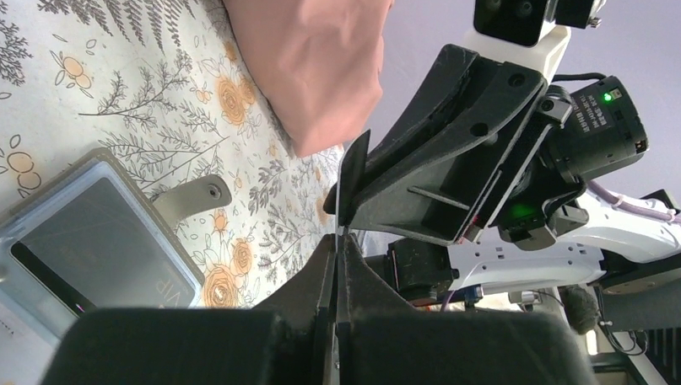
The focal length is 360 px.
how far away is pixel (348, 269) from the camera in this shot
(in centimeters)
10.3 cm.
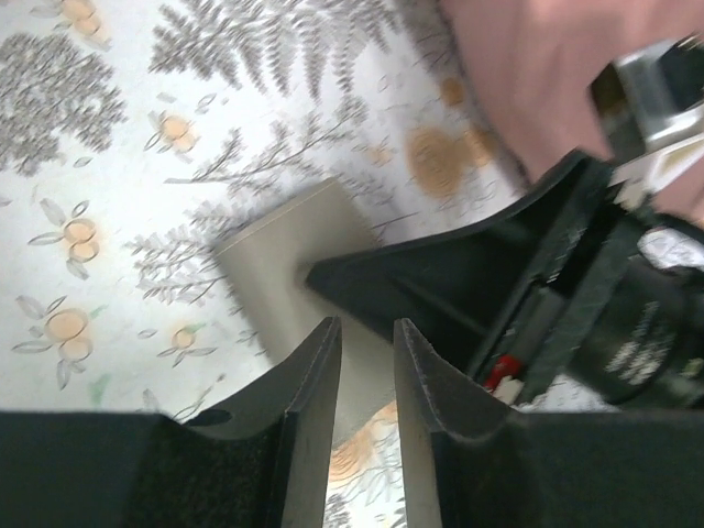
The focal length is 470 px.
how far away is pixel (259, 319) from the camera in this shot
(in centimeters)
21.5 cm.
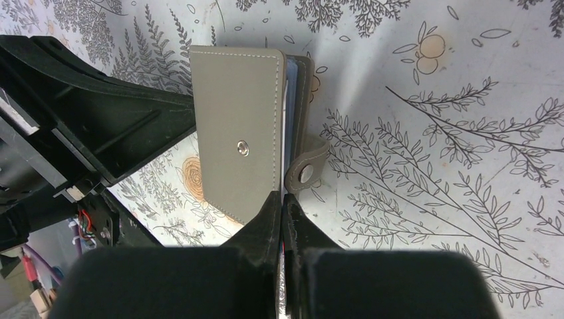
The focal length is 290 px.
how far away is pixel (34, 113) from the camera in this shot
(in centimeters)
16.1 cm.
